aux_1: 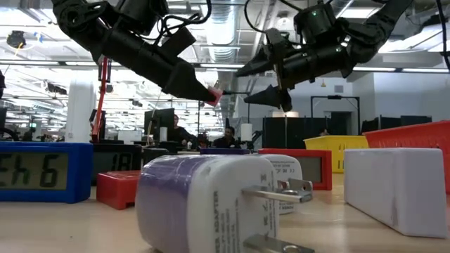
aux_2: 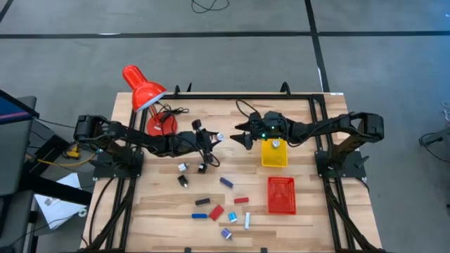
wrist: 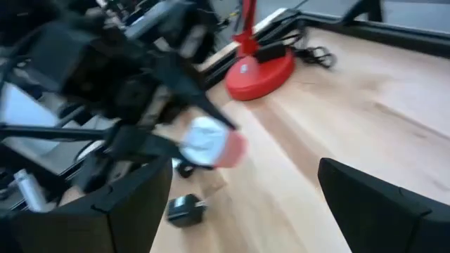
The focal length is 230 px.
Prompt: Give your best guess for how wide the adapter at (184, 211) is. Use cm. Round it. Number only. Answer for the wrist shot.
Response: 5

